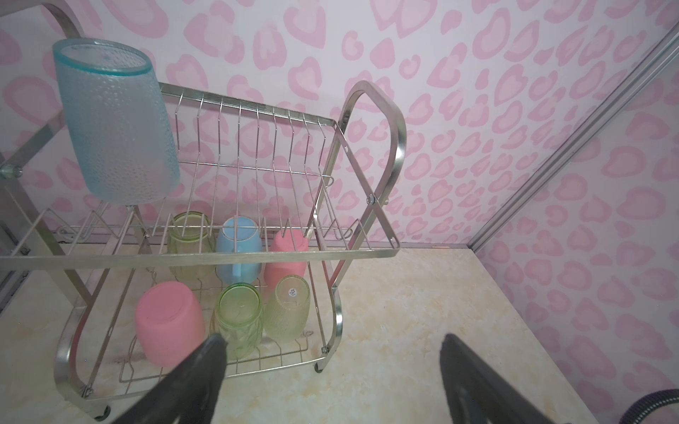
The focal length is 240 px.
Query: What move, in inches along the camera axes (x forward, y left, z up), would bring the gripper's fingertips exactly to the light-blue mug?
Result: 11.5, 6.1, -1.6
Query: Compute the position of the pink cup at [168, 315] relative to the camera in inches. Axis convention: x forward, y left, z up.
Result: 11.1, 7.6, -4.6
